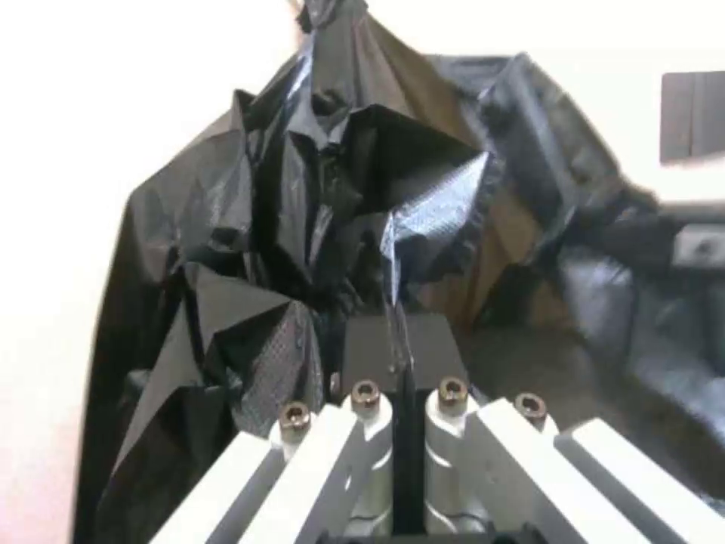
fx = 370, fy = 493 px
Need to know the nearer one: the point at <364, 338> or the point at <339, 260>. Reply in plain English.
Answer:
It looks like the point at <364, 338> is nearer.
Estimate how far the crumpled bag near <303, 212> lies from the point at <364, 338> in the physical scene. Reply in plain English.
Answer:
About 43 mm.
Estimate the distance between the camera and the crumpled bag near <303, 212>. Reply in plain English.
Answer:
Estimated at 117 mm.
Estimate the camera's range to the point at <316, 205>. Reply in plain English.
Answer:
It's about 119 mm away.
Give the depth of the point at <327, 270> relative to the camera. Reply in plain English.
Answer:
About 118 mm from the camera.
